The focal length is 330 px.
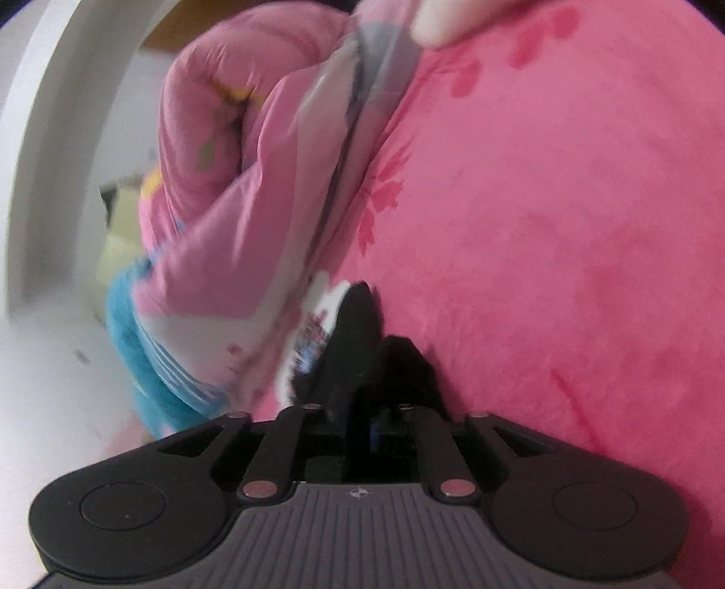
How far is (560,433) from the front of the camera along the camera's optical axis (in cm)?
7.2

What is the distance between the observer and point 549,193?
104 millimetres

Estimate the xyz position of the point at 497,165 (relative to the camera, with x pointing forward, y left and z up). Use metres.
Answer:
(0.143, -0.066, 0.070)

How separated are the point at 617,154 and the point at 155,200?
696mm

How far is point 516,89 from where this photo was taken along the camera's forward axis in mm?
139

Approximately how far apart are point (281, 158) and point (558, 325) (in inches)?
12.23

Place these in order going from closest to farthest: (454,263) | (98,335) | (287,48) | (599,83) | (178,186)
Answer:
(599,83), (454,263), (287,48), (178,186), (98,335)

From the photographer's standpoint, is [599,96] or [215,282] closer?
[599,96]

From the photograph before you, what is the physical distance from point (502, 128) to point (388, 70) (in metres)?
0.27

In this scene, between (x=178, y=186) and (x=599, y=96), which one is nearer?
(x=599, y=96)

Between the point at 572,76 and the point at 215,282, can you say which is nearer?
the point at 572,76

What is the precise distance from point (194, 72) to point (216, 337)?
1.131 ft

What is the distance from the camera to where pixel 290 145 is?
0.32m

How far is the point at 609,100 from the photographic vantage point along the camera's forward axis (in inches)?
3.04

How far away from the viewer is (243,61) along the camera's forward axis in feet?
0.99

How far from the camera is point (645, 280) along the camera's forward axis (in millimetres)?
61

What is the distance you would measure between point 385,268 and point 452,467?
0.19m

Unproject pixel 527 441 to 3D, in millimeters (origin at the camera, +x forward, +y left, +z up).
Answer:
(73, -42, -33)

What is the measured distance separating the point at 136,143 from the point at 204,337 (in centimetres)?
238.7

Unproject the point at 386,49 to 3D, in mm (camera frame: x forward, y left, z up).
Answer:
(332, -34, 328)

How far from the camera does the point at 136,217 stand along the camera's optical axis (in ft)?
5.71

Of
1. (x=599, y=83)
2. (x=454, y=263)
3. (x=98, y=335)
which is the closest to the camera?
(x=599, y=83)

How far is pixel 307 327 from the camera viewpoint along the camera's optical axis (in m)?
0.40
